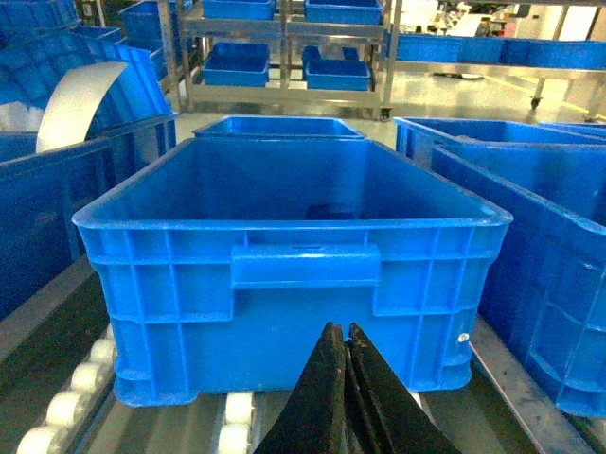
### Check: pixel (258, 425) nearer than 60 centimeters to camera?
yes

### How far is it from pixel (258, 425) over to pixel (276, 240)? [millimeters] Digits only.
169

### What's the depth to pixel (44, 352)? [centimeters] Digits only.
38.8

